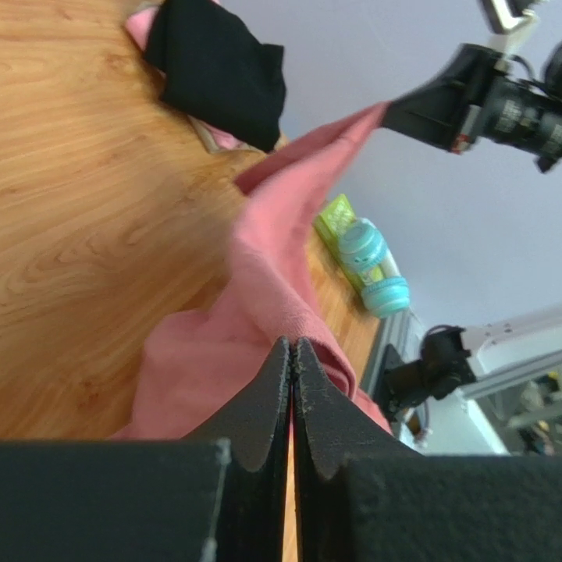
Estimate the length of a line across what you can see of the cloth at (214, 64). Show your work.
Actual span ≈ 20.7 cm
Edge pixels: (149, 32), (285, 99)
Span in pixels = √((285 − 149)² + (99 − 32)²) = 152 px
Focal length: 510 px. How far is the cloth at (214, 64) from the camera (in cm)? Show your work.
Distance = focal length × actual span / span in pixels = 510 × 20.7 / 152 = 69.5 cm
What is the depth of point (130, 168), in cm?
55.4
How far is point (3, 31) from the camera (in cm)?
48.6
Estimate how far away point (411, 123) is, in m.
0.51
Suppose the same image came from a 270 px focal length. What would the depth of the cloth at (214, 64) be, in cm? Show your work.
Distance = focal length × actual span / span in pixels = 270 × 20.7 / 152 = 36.8 cm
